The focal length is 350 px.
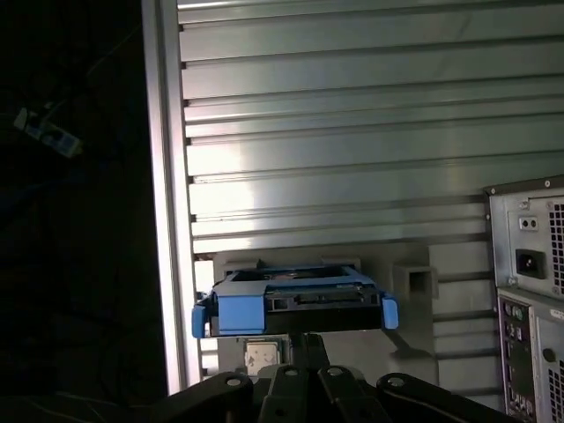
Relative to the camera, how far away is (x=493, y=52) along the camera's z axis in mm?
353

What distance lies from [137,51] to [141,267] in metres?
0.731

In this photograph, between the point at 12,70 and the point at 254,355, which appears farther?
the point at 12,70

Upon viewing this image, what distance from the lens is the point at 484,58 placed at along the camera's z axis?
353 millimetres

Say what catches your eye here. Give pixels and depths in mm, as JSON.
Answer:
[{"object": "blue rails", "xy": [242, 312], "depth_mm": 197}]

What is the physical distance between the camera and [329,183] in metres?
0.355

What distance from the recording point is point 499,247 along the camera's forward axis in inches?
13.50

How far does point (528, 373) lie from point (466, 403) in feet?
0.926

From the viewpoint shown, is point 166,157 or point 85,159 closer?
point 166,157

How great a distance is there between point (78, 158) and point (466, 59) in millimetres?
1192

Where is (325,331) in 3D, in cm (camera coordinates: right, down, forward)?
(2.5, 6.7, 20.0)

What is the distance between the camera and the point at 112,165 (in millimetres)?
1168

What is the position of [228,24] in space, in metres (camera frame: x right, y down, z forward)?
(-0.055, -0.197, 0.355)

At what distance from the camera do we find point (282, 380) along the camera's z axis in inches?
4.14

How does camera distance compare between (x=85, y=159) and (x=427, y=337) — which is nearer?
(x=427, y=337)

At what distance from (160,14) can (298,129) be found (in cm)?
18.9

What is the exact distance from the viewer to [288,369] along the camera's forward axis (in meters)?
0.115

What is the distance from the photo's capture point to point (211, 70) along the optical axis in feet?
1.166
